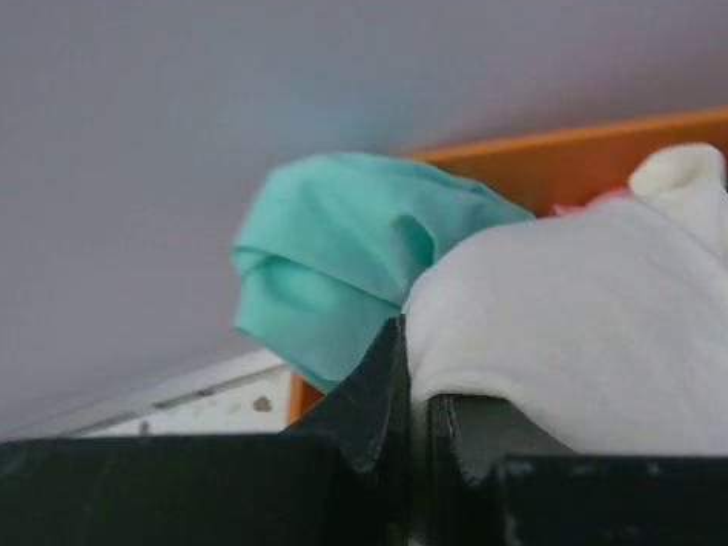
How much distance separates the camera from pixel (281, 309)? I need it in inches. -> 13 inches.
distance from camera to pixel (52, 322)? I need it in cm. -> 48 centimetres.
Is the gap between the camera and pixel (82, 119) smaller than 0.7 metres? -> Yes.
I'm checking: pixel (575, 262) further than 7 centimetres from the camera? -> Yes.
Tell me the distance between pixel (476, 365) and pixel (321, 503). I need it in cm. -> 7 centimetres.
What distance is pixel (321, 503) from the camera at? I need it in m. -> 0.04 metres.
